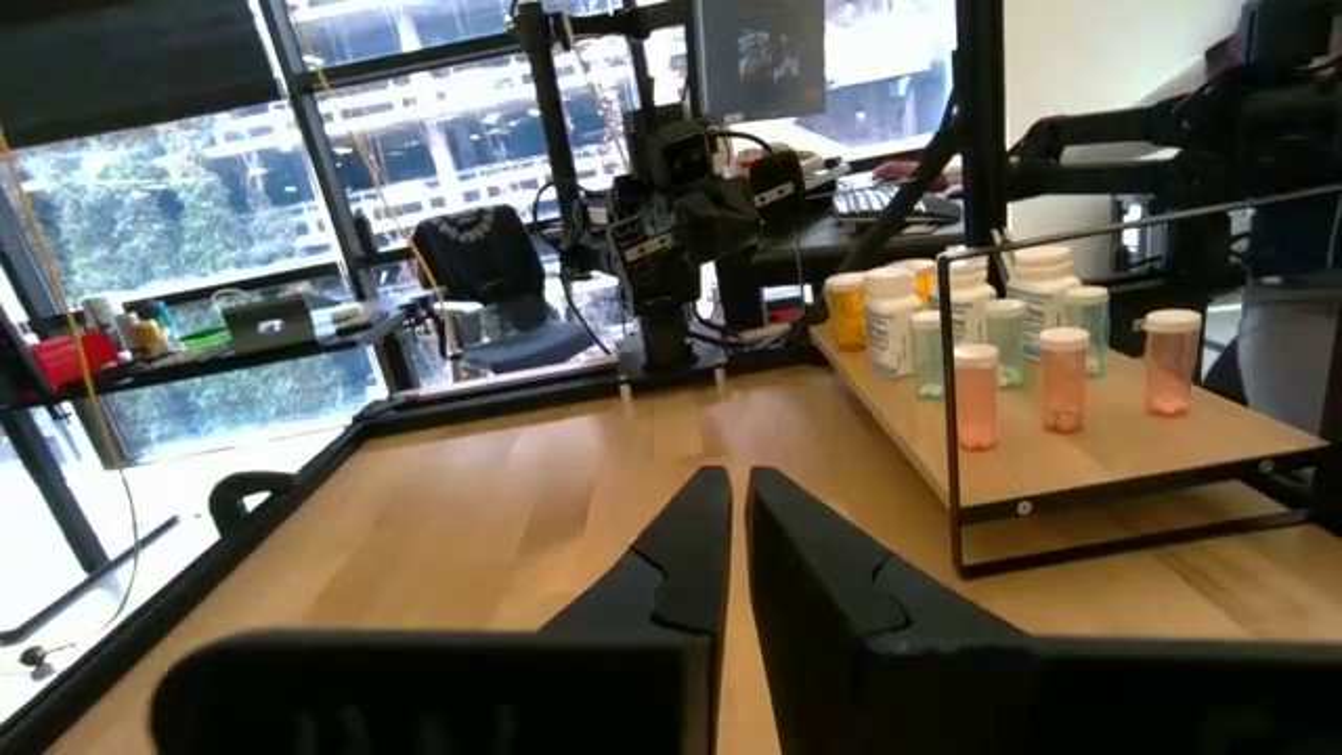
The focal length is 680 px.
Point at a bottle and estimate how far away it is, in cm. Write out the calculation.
Position in the image: (1064, 342)
Edge pixels: (1065, 328), (1065, 433)
Span in pixels = 433 − 328 = 105 px
Actual span ≈ 6.5 cm
Distance = focal length × actual span ÷ span in pixels = 680 × 6.5 ÷ 105 = 42.1 cm
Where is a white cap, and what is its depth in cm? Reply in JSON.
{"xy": [1166, 321], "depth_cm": 39.1}
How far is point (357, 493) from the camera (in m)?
0.636
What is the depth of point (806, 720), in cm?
7.4
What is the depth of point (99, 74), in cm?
290.0
